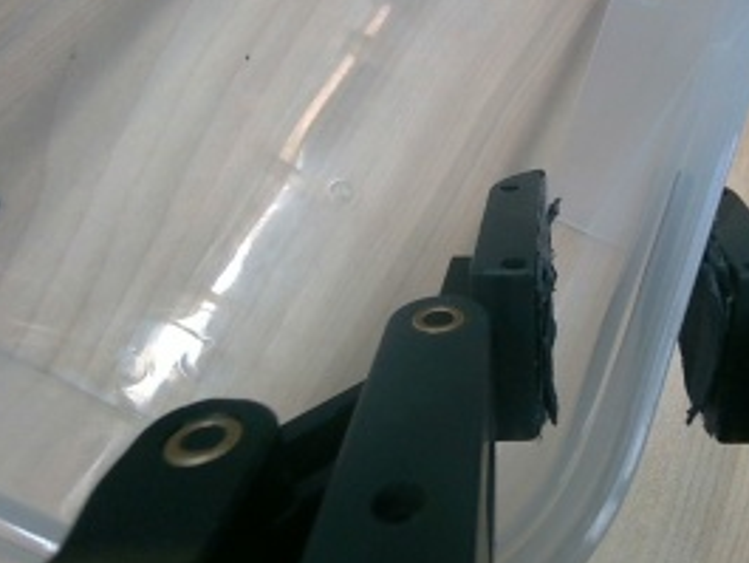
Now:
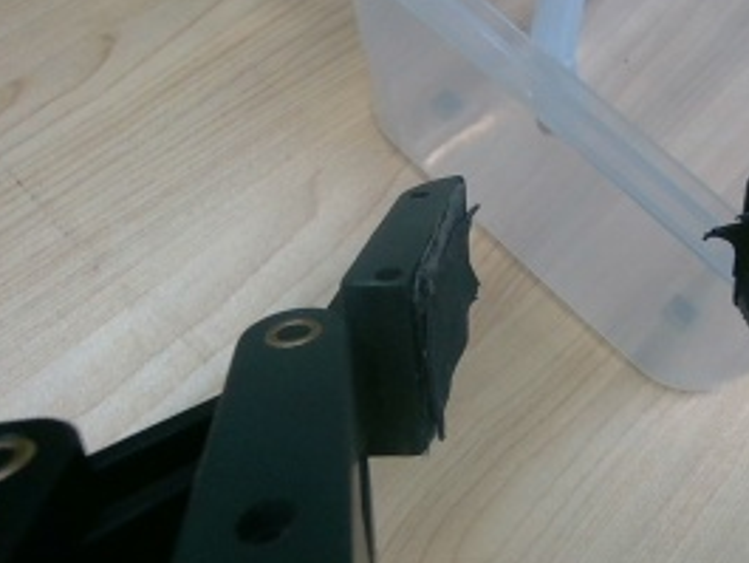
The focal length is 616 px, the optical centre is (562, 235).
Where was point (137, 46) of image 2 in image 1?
out of view
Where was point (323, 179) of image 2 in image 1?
out of view
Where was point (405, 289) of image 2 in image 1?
on the gripper
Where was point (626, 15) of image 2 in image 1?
out of view
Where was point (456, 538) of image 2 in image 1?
out of view
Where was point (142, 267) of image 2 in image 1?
out of view
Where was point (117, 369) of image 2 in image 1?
out of view
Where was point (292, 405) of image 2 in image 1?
on the gripper
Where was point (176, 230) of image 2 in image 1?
out of view
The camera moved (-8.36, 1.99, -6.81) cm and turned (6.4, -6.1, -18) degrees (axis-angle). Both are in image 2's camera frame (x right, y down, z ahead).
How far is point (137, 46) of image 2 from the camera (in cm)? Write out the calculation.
In image 1: out of view, so can't triangulate
Estimated depth ≈ 22.8 cm
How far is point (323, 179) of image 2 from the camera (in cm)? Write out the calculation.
In image 1: out of view, so can't triangulate
Estimated depth ≈ 22.0 cm
